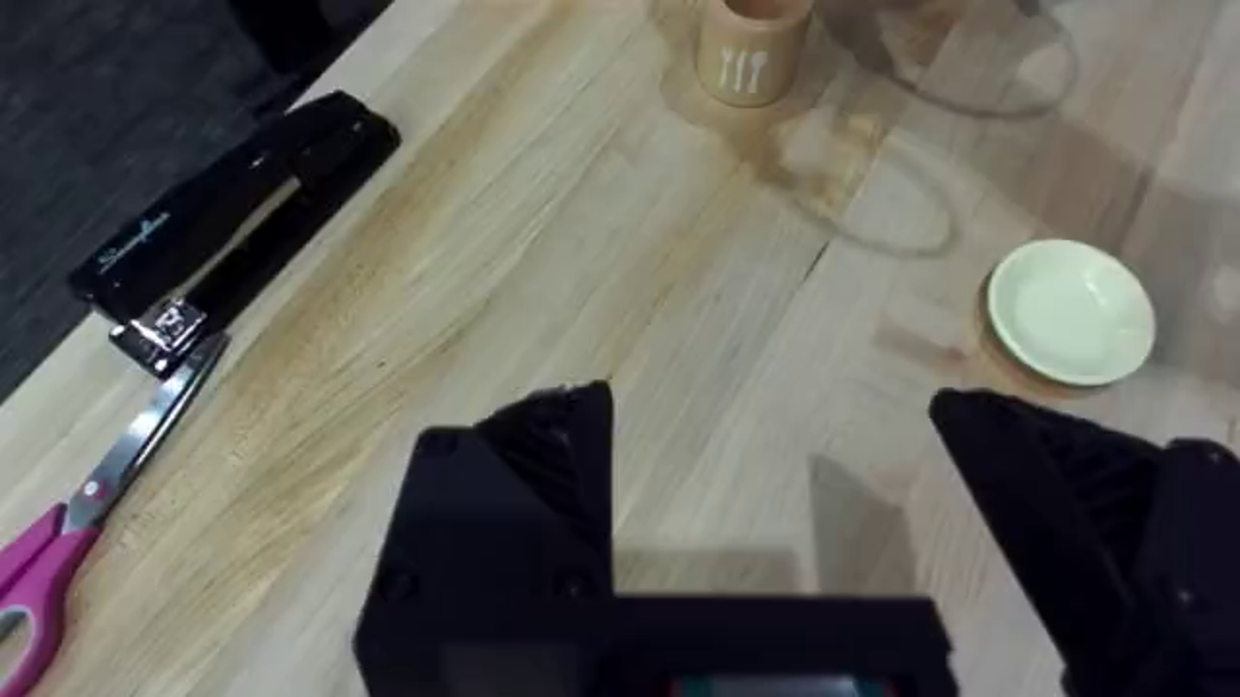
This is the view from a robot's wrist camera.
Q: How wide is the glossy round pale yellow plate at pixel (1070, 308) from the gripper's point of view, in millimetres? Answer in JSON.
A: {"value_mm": 80}
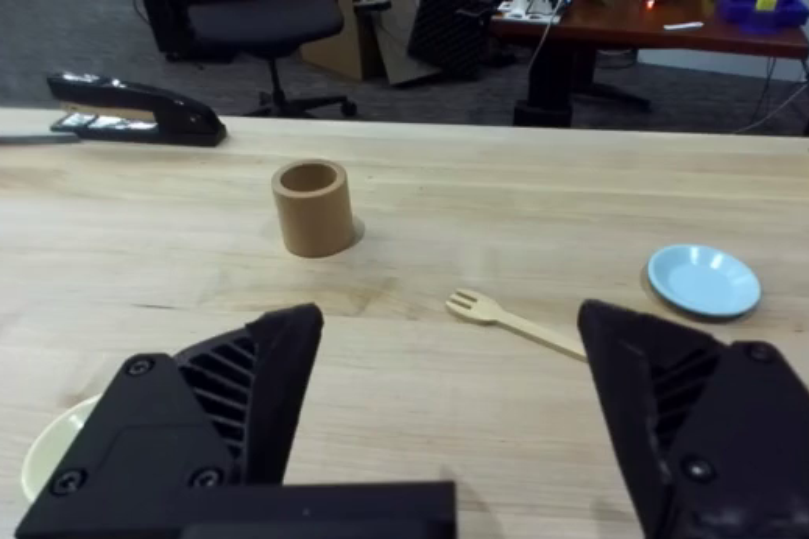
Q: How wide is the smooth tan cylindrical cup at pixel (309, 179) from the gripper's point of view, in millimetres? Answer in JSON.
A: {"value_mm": 55}
